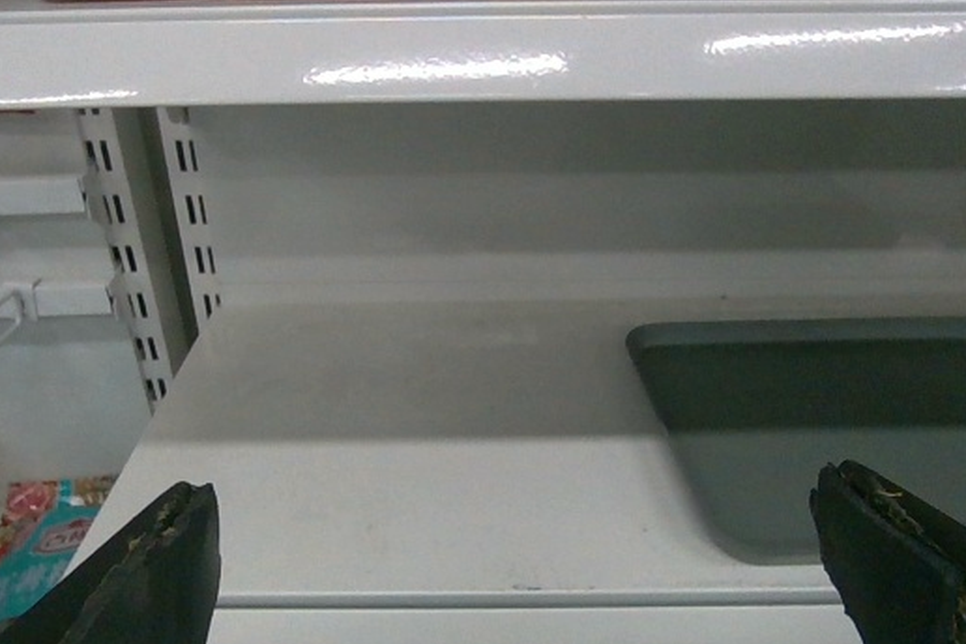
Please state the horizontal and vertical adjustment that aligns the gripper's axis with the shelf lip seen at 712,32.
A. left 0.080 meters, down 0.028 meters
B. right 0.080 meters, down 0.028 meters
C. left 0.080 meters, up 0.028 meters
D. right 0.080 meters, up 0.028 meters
D.
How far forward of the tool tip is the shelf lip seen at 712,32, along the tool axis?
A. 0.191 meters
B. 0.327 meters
A.
